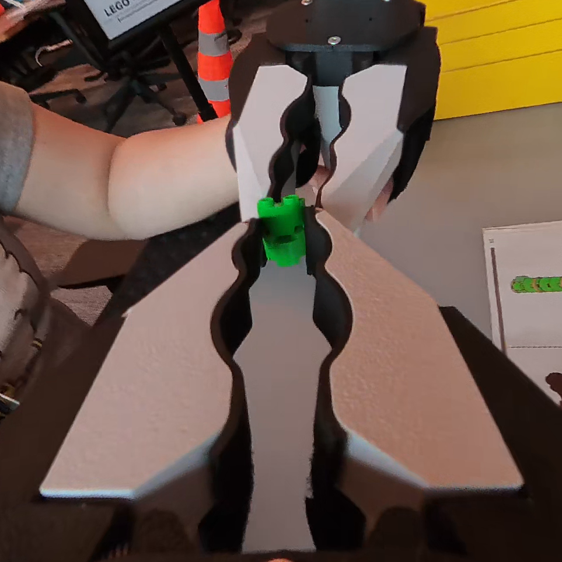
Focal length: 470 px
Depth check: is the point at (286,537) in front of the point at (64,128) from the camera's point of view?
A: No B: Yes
B: Yes

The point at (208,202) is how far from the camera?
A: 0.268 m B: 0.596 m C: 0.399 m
C: 0.399 m

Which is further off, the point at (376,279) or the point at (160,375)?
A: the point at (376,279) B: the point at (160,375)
A: the point at (376,279)

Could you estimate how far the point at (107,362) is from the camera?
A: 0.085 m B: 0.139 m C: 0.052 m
A: 0.085 m

